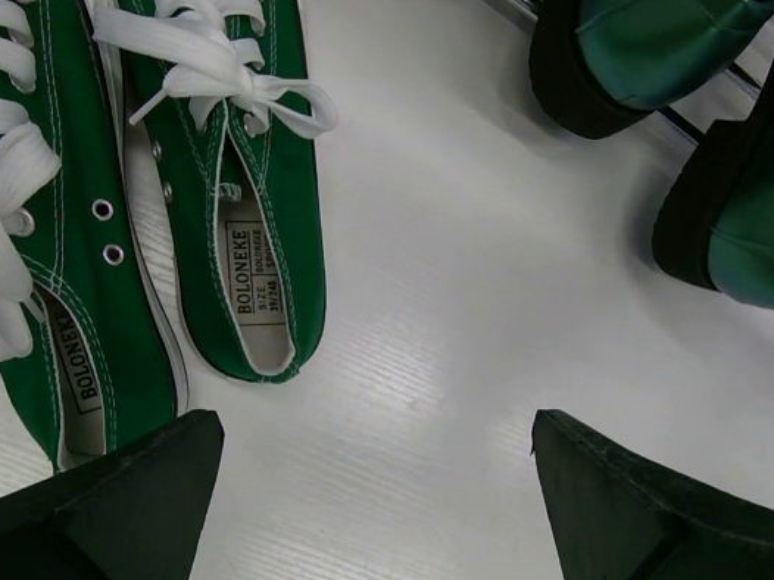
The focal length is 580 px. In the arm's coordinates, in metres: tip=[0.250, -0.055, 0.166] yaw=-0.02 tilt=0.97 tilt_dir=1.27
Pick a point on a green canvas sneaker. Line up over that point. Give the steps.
Green canvas sneaker: pixel (22, 189)
Going straight down, the gripper lands at: (272, 396)
Offset right in the image ~ -0.092 m
Offset up in the image ~ 0.069 m
Image right, in the arm's axes = (cos(yaw), sin(yaw)) = (cos(-0.02), sin(-0.02)) = (1.000, -0.020)
Image up, in the arm's axes = (-sin(yaw), cos(yaw)) = (0.020, 1.000)
Move = offset right * image right + offset up * image up = -0.092 * (1.000, -0.020) + 0.069 * (0.020, 1.000) = (-0.091, 0.071) m
Target = tip + move = (0.250, -0.055) + (-0.091, 0.071) = (0.159, 0.016) m
Length of the move = sqrt((-0.091)**2 + 0.071**2) = 0.115 m
Already lined up (within 0.02 m)? 0.115 >= 0.02, so no
